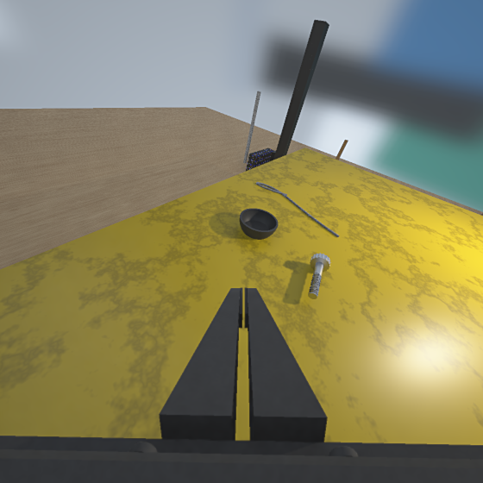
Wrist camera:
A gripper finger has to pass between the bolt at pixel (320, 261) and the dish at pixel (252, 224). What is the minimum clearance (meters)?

Approx. 0.095 m.

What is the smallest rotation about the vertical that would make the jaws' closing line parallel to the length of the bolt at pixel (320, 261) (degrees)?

Approx. 65 deg.

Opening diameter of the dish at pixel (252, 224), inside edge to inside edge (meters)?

Approx. 0.082 m.

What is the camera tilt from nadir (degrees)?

Approx. 49 deg.

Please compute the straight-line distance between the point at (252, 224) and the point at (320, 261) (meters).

Approx. 0.177 m.

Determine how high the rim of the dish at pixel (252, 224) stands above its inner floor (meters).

Approx. 0.028 m.

